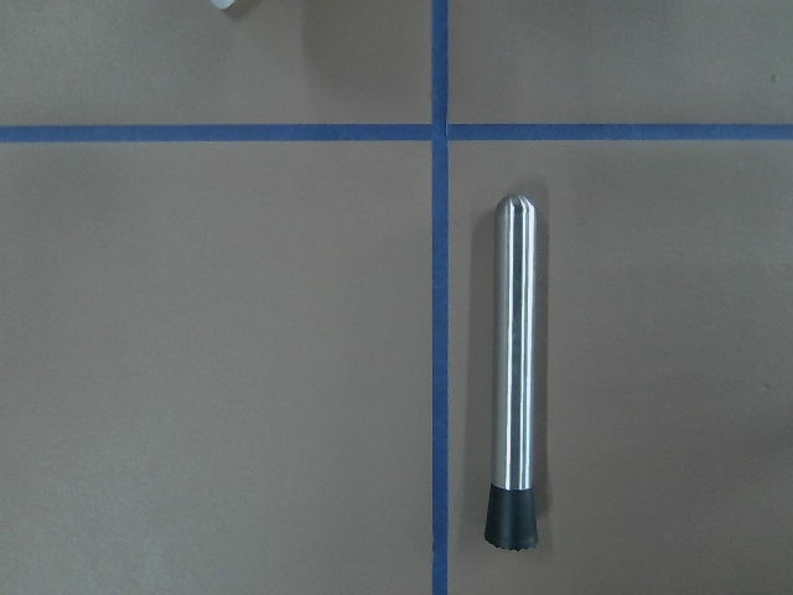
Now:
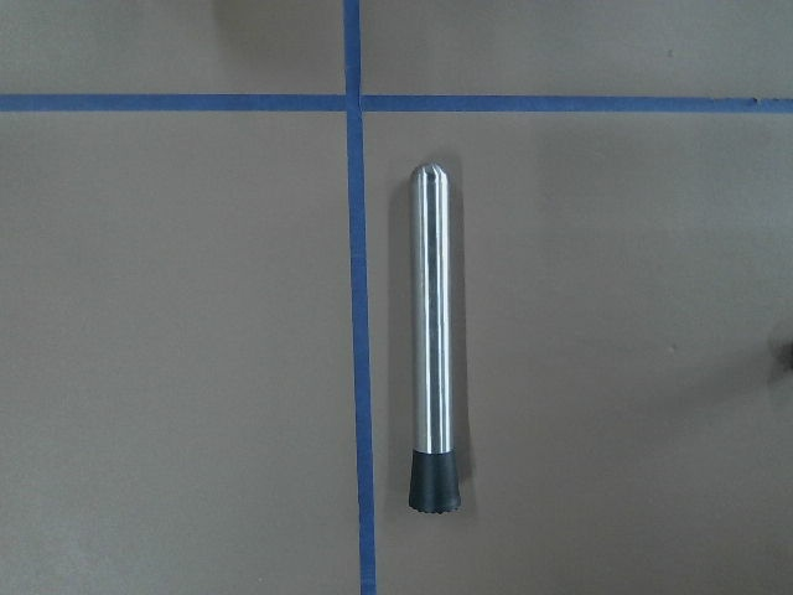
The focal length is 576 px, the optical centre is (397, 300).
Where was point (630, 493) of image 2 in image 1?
[713, 536]
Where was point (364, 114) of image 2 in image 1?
[450, 143]
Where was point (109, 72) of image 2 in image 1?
[201, 102]
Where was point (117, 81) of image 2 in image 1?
[208, 111]
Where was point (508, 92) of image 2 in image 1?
[599, 120]
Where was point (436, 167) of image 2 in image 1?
[524, 200]
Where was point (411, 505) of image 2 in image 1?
[488, 539]
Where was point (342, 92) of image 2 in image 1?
[428, 121]
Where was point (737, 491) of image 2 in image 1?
out of view
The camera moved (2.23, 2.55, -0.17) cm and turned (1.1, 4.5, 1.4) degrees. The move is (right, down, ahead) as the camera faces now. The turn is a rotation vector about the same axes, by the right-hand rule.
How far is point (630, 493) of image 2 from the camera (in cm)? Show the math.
In image 1: (713, 536)
Lens distortion: small
Corrected for the turn = (713, 536) rotated by (-1.1, -4.5, -1.4) degrees = (664, 532)
Disparity in y = 532 - 493 = 39 px
Pixels from centre = 532 - 300 = 232 px
Depth = (focal length * move down - pixels from centre * move ahead) / disparity = (576 * 2.55 - 232 * (-0.17)) / 39 = (1468.8 - (-39.44)) / 39 = 1508.24 / 39 = 38.7 cm
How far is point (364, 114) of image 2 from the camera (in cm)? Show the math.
In image 1: (450, 143)
Lens distortion: small
Corrected for the turn = (450, 143) rotated by (-1.1, -4.5, -1.4) degrees = (401, 155)
Disparity in y = 155 - 114 = 41 px
Pixels from centre = 155 - 300 = -145 px
Depth = (focal length * move down - pixels from centre * move ahead) / disparity = (576 * 2.55 - (-145) * (-0.17)) / 41 = (1468.8 - 24.65) / 41 = 1444.15 / 41 = 35.2 cm
